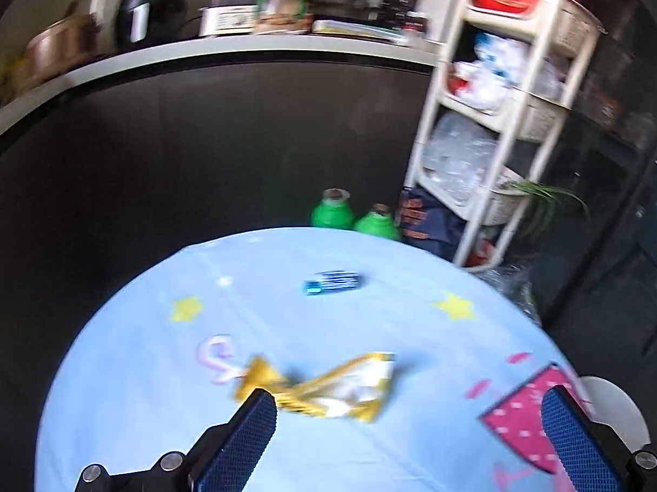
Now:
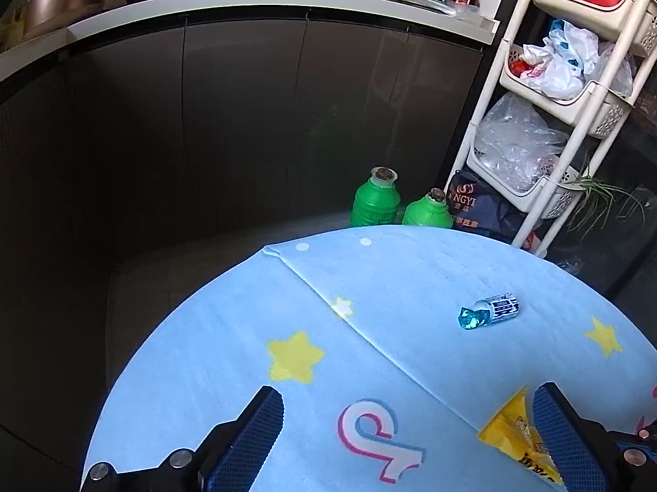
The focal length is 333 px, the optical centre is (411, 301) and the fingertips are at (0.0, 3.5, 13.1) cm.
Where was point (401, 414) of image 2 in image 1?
[240, 345]
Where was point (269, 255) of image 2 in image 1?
[187, 251]
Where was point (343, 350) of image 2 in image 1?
[215, 306]
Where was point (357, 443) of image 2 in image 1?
[208, 359]
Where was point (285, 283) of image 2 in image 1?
[191, 269]
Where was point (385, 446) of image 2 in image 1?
[224, 363]
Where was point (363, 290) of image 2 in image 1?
[242, 270]
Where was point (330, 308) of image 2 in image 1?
[215, 281]
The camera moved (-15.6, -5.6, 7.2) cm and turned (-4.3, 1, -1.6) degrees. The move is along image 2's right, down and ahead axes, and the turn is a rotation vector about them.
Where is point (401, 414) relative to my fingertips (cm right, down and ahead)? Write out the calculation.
Match in image 1: (240, 345)
Lens distortion: too large to triangulate
Depth by eye ≈ 20.1 cm
Right of the camera ≈ -0.6 cm
Down from the camera ≈ 7.1 cm
From the fingertips = (right, down, depth) - fingertips = (-0.6, 7.1, 20.1) - (0.0, 3.5, 13.1) = (-0.6, 3.6, 7.0) cm
Would closing now pinch that exact spot? no
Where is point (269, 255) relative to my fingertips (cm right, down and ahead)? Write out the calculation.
Match in image 1: (187, 251)
Lens distortion: too large to triangulate
Depth by eye ≈ 25.3 cm
Right of the camera ≈ -11.6 cm
Down from the camera ≈ -3.8 cm
From the fingertips = (right, down, depth) - fingertips = (-11.6, -3.8, 25.3) - (0.0, 3.5, 13.1) = (-11.6, -7.3, 12.2) cm
Would closing now pinch that exact spot? no
